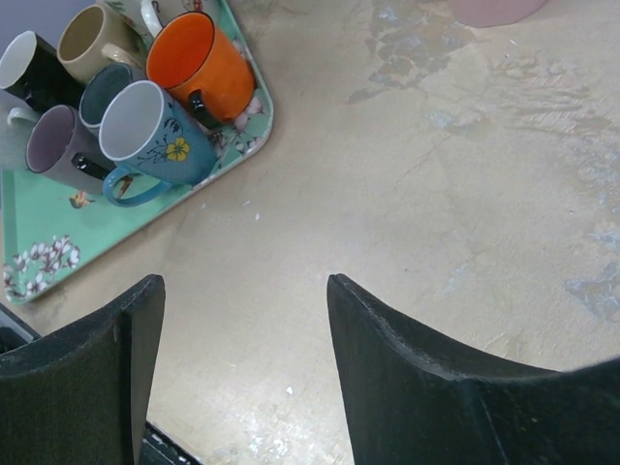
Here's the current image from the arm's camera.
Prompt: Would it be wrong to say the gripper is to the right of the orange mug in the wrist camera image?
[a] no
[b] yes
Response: [a]

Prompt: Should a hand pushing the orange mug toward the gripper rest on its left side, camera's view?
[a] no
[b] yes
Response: [b]

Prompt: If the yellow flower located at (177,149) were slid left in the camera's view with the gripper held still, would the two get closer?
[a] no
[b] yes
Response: [a]

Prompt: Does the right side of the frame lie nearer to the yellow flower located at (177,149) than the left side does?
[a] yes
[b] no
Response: [b]

